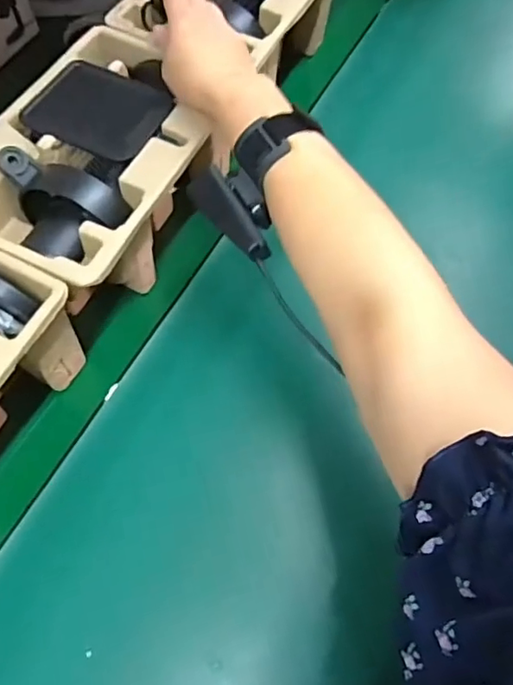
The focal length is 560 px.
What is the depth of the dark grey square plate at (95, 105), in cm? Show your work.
Endpoints: (40, 94), (157, 133)
Actual span ≈ 9.8 cm
Apparent span = √((157 − 40)² + (133 − 94)²) = 123 px
Depth = focal length × actual span / apparent span = 560 × 9.8 / 123 = 44.6 cm
